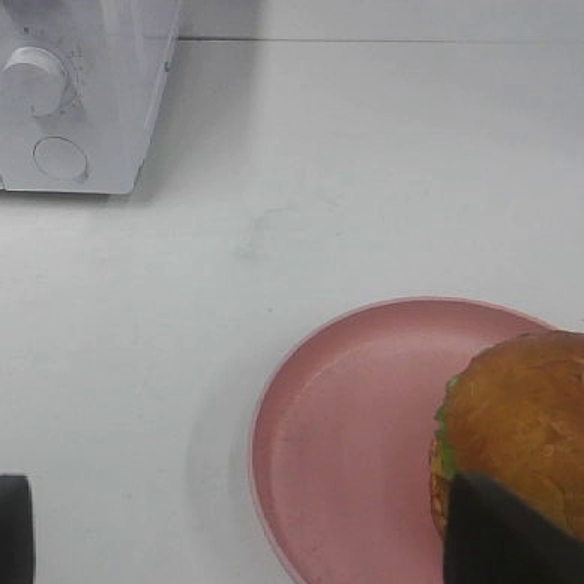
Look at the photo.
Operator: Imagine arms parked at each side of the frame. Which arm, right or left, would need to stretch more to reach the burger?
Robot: left
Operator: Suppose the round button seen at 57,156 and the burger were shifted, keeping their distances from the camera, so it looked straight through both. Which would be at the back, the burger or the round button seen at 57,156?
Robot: the round button
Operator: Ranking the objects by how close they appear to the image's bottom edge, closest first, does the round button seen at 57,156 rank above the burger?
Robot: no
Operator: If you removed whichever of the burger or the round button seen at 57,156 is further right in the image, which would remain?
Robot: the round button
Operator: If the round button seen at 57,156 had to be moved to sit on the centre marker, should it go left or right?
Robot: right
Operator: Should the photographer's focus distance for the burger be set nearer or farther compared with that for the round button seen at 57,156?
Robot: nearer
